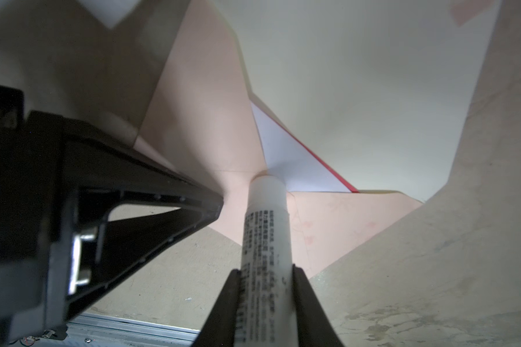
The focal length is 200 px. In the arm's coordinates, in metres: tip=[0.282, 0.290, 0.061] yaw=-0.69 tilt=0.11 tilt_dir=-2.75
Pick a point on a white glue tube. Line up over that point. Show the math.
White glue tube: pixel (266, 316)
Going straight down, the gripper lands at: (267, 210)
Error right in the picture ~ 0.002 m
Error up in the picture ~ 0.020 m (measured in the arm's xy plane; from this camera angle, the point appears below the landing spot)
Picture right, in the arm's axes = (cos(yaw), sin(yaw)) = (cos(-0.69), sin(-0.69)) = (0.771, -0.637)
Picture up, in the arm's axes = (-sin(yaw), cos(yaw)) = (0.637, 0.771)
Move = error right * picture right + error up * picture up = 0.002 * (0.771, -0.637) + 0.020 * (0.637, 0.771) = (0.014, 0.014) m
Target = tip + move = (0.282, 0.290) + (0.014, 0.014) = (0.296, 0.304) m
Distance to move = sqrt(0.014**2 + 0.014**2) = 0.01980 m
Lined up already (within 0.02 m)? 0.01980 < 0.02, so yes
